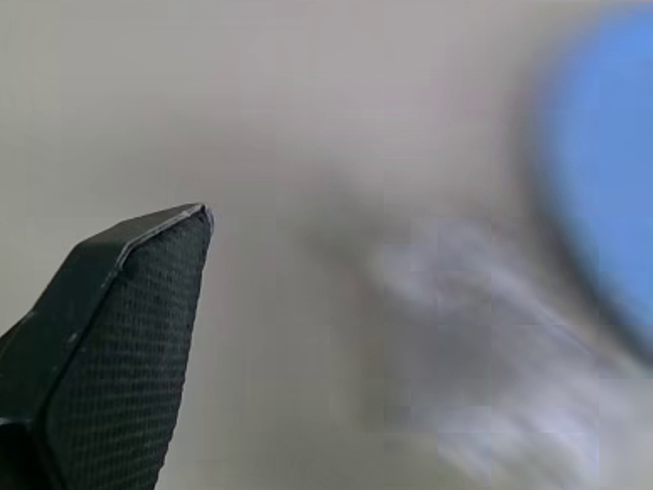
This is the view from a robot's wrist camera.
Input: Which sits closer to the camera, the surface at x=561, y=194 or the surface at x=589, y=487, in this frame? Tell me briefly.
Output: Closer: the surface at x=589, y=487
Input: In terms of depth, which comes first from the camera: the surface at x=520, y=479 or the surface at x=125, y=410? Answer in a sentence.
Output: That's the surface at x=125, y=410.
Input: The surface at x=41, y=463 and the surface at x=581, y=351: which is further from the camera? Answer in a sentence.
Output: My answer is the surface at x=581, y=351.
Input: Guess how far the surface at x=372, y=260 is from the lens. Answer in a sentence.
Output: The camera is 20.6cm from the surface at x=372, y=260.
Input: What's the length of the vector from the surface at x=589, y=487 to the surface at x=41, y=463? Tell me briefly.
Output: Best guess: 13.8cm.
